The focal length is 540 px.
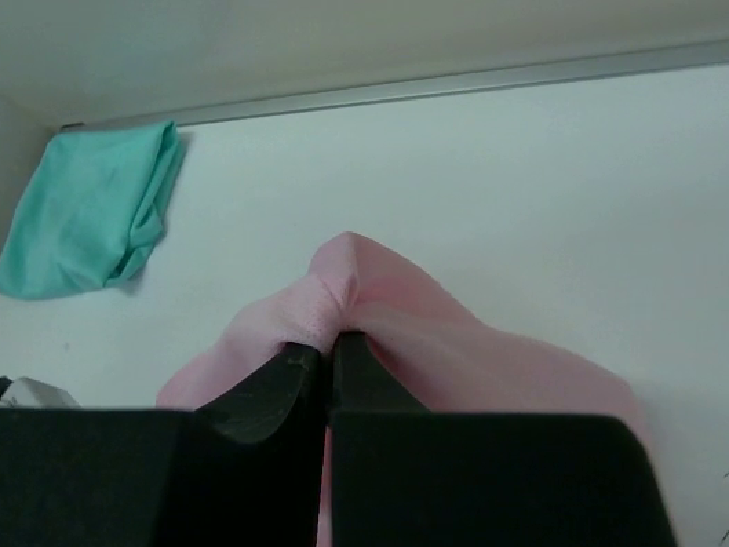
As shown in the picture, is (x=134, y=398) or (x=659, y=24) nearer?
(x=659, y=24)

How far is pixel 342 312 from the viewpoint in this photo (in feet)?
0.406

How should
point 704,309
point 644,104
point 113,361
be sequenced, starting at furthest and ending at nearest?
1. point 113,361
2. point 644,104
3. point 704,309

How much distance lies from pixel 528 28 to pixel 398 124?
14.6cm

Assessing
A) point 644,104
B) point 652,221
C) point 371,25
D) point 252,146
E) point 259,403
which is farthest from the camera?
point 252,146

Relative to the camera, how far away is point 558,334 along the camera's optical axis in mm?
404

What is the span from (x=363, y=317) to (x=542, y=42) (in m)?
0.460

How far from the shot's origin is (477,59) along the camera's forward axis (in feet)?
1.715

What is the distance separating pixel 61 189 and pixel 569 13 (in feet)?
1.953

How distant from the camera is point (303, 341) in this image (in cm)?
11.7

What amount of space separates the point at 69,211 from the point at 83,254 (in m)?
0.080

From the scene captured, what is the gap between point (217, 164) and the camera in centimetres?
60.2

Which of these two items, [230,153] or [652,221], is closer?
[652,221]

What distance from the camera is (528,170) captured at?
463 mm

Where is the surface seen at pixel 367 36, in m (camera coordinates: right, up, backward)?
(0.003, 0.231, -0.516)

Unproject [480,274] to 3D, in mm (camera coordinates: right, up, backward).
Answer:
(94, -1, -443)

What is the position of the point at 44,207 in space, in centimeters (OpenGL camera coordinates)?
(-39.5, 8.2, -65.3)

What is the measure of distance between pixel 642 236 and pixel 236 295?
356mm

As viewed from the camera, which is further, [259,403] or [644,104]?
[644,104]

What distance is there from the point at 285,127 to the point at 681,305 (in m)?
0.413

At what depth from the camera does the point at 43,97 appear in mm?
695

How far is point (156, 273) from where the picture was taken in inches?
22.46

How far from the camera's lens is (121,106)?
0.692 meters
